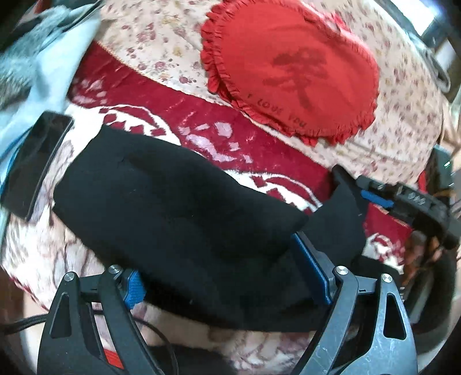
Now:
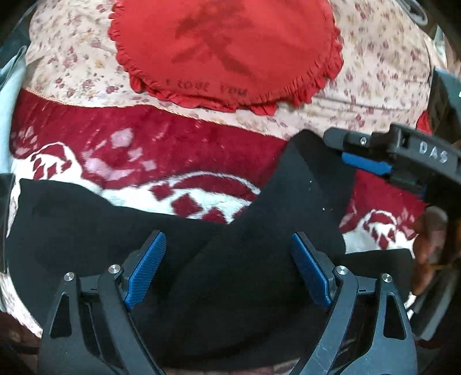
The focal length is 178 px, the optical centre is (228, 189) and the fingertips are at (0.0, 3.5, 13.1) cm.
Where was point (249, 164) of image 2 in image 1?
[309, 179]
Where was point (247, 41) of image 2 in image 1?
[321, 88]
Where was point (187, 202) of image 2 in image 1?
[276, 193]
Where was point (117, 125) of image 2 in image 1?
[215, 116]
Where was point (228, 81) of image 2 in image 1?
[297, 113]
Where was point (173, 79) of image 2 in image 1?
[256, 95]
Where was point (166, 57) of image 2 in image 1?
[258, 76]
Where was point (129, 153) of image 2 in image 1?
[229, 144]
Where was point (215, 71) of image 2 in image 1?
[291, 102]
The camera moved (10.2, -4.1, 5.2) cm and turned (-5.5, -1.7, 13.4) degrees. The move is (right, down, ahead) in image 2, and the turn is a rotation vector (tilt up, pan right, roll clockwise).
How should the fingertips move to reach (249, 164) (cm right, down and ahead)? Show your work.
Same point in image 1: (309, 179)
Lens distortion: too large to triangulate
Estimated depth ≈ 20.1 cm
Right of the camera = (x - centre x) * depth / focal length = (249 - 228) * 20.1 / 178 = 2.4 cm
Down from the camera = (y - centre y) * depth / focal length = (164 - 189) * 20.1 / 178 = -2.8 cm
Offset = (right, down, depth) - fingertips = (2.4, -2.8, 20.1) - (0.0, 3.5, 13.1) = (2.4, -6.3, 7.0) cm
Would closing now pinch that exact spot? no
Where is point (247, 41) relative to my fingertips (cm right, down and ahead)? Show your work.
Same point in image 1: (321, 88)
Lens distortion: too large to triangulate
Estimated depth ≈ 18.5 cm
Right of the camera ≈ 2.8 cm
Down from the camera ≈ -20.6 cm
Offset = (right, down, depth) - fingertips = (2.8, -20.6, 18.5) - (0.0, 3.5, 13.1) = (2.8, -24.1, 5.4) cm
Would closing now pinch that exact spot? no
